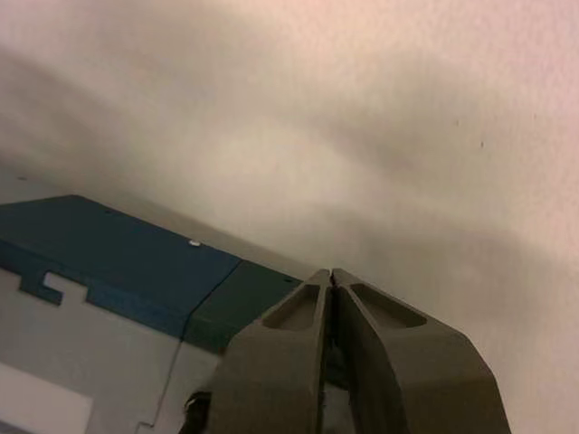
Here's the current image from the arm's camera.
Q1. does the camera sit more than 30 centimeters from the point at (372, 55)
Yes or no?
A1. no

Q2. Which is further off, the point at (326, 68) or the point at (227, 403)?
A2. the point at (326, 68)

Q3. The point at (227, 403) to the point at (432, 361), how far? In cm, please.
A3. 3.9 centimeters

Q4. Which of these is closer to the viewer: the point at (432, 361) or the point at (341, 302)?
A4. the point at (432, 361)

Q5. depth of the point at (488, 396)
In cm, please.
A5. 6.8 centimeters

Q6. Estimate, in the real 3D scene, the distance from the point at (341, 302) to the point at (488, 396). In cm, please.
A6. 5.4 centimeters

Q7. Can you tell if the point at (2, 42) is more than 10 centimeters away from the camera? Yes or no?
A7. yes

